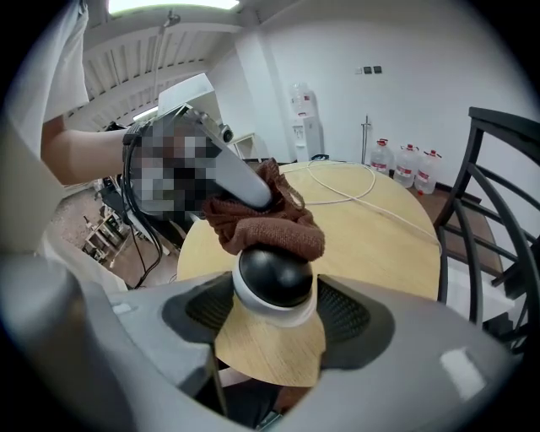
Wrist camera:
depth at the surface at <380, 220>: 19.5 centimeters
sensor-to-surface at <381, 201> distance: 22.7 centimeters
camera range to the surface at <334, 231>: 20.9 centimeters
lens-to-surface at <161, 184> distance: 9.4 centimeters
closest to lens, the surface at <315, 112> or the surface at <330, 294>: the surface at <330, 294>
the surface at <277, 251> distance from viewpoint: 8.6 centimeters
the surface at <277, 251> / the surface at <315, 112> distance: 194.9 centimeters
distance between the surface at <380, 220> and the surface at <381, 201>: 6.3 centimeters
